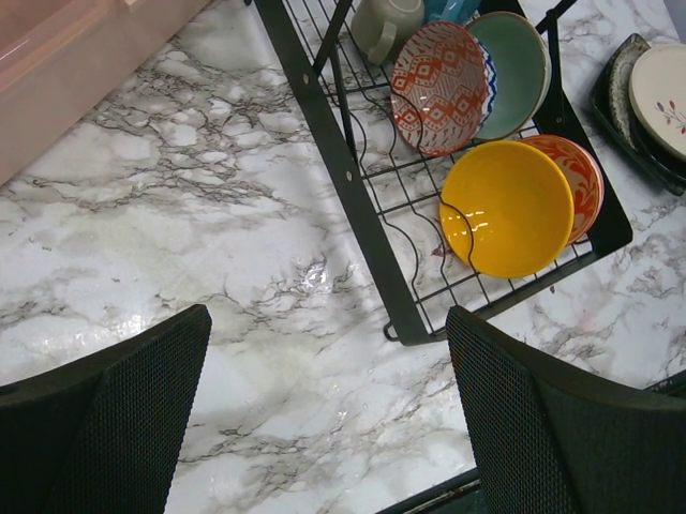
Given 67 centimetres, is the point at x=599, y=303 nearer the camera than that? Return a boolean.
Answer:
True
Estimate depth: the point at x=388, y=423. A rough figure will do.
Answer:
37 centimetres
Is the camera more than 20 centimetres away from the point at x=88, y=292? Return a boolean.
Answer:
True
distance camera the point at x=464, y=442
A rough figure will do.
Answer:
39 centimetres
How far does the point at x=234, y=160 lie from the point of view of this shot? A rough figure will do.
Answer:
38 centimetres
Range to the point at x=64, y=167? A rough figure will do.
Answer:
33 centimetres
